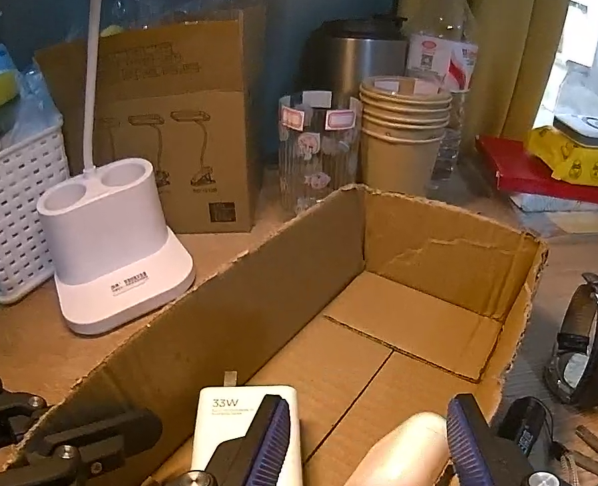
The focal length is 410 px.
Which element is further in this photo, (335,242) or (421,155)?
(421,155)

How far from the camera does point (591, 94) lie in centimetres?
171.1

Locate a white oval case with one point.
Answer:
(397, 470)

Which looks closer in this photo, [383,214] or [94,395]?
[94,395]

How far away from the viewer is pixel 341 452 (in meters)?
0.174

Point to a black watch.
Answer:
(587, 347)

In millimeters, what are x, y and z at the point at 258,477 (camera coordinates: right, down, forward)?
(-10, 50, 79)

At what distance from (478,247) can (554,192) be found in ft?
0.636

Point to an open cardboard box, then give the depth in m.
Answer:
[441,260], 0.246 m

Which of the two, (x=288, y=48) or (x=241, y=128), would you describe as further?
(x=288, y=48)

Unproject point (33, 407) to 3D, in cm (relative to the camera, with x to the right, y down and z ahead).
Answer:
(-10.8, 5.9, 12.8)

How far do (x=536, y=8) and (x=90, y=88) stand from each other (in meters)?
0.414

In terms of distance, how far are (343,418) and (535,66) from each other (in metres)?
0.412

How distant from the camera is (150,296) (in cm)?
25.9

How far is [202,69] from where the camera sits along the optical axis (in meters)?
0.261

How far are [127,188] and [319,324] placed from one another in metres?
0.159

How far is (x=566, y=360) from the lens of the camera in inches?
7.94

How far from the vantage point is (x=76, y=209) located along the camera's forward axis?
0.247 metres

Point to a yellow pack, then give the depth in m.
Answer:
(587, 160), 0.324 m

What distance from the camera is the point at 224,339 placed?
0.194m

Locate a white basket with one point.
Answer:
(8, 207)

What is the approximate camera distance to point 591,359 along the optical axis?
0.546 ft
